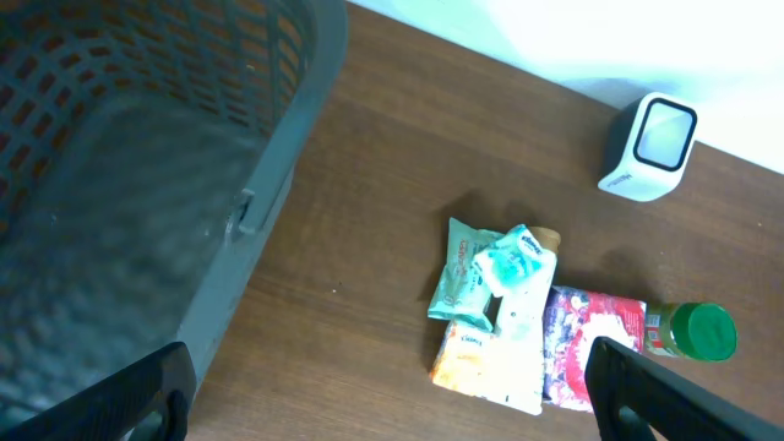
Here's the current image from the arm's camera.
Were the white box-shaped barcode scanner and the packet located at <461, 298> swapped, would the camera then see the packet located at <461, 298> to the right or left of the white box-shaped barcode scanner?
right
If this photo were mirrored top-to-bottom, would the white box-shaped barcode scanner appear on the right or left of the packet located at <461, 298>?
right
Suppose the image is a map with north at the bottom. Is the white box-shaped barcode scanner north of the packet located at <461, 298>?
no
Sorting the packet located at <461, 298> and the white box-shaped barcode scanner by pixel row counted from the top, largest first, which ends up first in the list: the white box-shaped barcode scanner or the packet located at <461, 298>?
the packet
